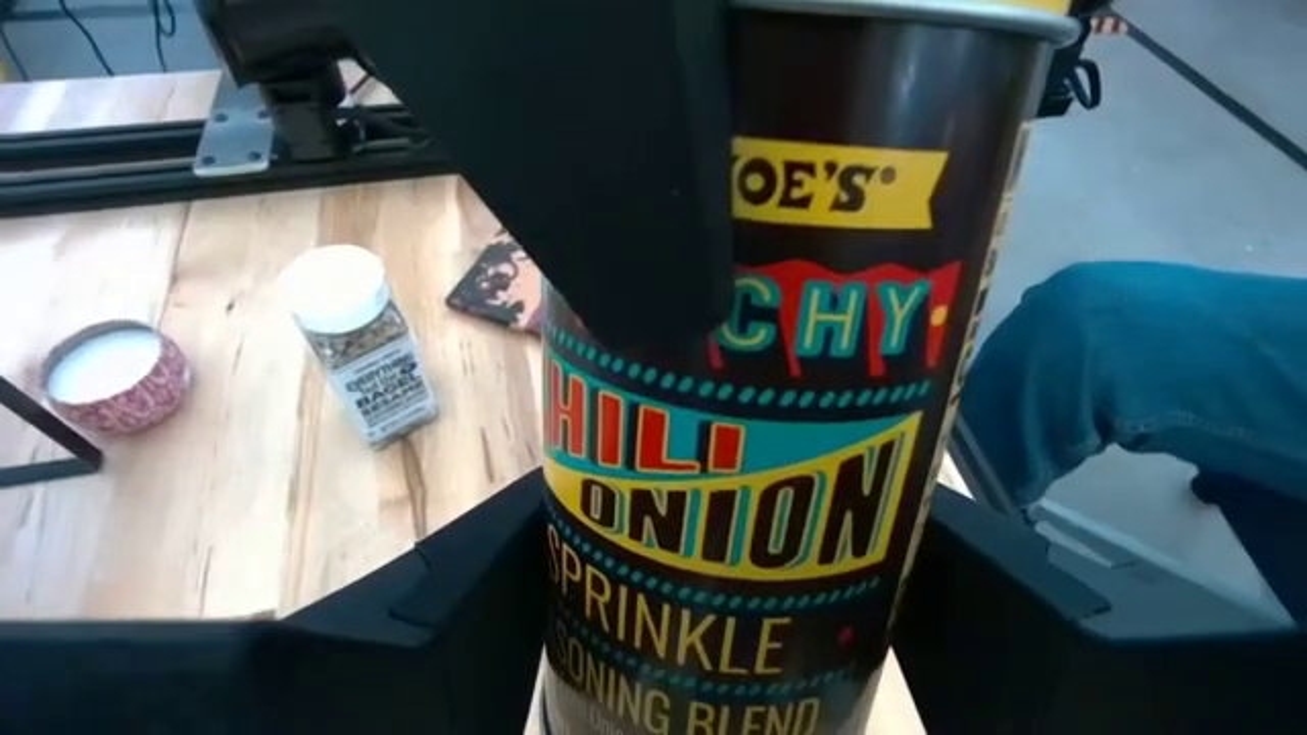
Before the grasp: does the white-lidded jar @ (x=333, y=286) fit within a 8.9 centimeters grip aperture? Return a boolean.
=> true
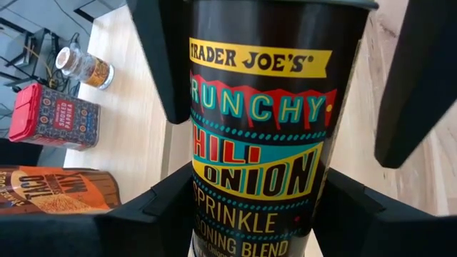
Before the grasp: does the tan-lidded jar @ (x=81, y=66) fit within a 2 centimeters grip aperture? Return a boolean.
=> false
